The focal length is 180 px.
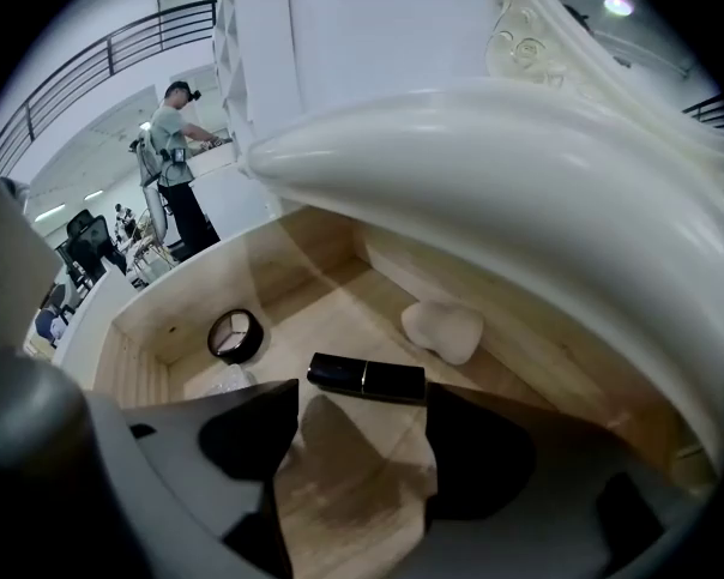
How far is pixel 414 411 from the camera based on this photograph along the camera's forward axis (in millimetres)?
103

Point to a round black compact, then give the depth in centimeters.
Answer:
(233, 336), 13.5 centimeters

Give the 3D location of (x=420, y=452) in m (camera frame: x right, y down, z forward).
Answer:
(0.036, 0.100, 0.085)

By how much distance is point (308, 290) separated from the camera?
188 millimetres

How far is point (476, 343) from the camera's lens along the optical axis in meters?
0.103

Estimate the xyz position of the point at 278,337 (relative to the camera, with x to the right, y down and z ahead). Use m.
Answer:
(-0.074, 0.042, 0.150)

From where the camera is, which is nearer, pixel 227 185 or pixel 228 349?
pixel 228 349

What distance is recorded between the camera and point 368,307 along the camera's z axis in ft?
0.541

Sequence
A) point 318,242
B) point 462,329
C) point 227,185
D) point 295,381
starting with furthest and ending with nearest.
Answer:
point 227,185
point 318,242
point 462,329
point 295,381

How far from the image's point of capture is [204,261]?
120mm

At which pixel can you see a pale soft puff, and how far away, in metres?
[441, 331], 0.114 metres

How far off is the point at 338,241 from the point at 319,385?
0.485ft

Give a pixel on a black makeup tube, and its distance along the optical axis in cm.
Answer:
(366, 378), 10.8 cm

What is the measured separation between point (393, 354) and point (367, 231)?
122mm

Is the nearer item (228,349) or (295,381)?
(295,381)

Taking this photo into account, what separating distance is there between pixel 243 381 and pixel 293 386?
7.9 cm

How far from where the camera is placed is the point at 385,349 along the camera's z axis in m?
0.135

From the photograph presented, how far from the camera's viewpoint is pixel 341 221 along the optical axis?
188 mm

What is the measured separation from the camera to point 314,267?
0.198 metres

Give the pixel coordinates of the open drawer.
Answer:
[140,348]

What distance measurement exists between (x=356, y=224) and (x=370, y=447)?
0.650 feet
